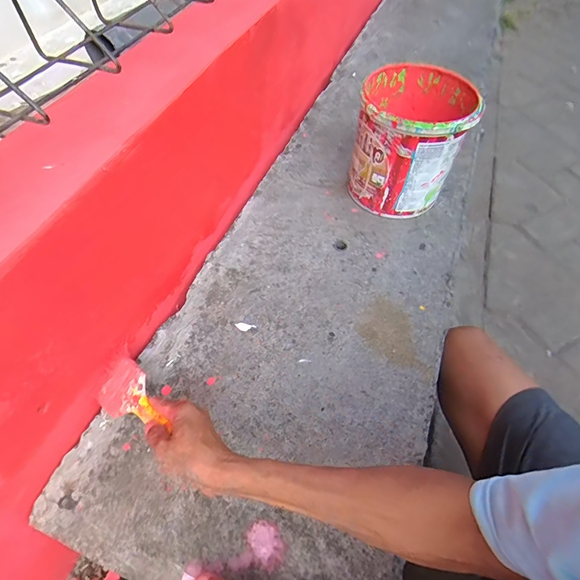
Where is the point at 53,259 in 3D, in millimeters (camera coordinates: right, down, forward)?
(-224, -29, 343)

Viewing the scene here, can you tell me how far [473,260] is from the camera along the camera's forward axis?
1.006m

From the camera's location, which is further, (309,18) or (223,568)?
(309,18)

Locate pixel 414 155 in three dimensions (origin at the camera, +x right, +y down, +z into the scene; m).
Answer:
(0.197, -0.213, 0.573)

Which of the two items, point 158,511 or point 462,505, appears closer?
point 462,505

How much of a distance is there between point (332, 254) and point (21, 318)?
0.450m

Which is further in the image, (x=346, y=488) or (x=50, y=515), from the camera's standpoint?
(x=50, y=515)

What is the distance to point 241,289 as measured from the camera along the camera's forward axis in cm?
58.7

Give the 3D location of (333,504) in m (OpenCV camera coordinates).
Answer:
(0.039, 0.190, 0.322)

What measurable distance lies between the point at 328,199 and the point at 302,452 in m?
0.473

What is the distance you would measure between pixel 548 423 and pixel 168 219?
0.566 meters

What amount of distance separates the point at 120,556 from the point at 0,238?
349 mm

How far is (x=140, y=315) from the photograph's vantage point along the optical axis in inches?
20.18

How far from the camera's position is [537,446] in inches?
17.16

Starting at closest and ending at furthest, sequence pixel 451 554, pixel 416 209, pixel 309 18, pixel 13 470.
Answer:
pixel 451 554 → pixel 13 470 → pixel 416 209 → pixel 309 18

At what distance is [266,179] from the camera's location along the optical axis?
74.2 centimetres

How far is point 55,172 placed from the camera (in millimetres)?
358

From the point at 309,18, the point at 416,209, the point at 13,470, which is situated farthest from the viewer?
the point at 309,18

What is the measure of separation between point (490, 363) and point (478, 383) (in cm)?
3.5

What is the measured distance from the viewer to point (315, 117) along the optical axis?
897 millimetres

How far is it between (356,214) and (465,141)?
36.8cm

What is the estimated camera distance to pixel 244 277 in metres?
0.602

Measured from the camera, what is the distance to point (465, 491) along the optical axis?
310mm
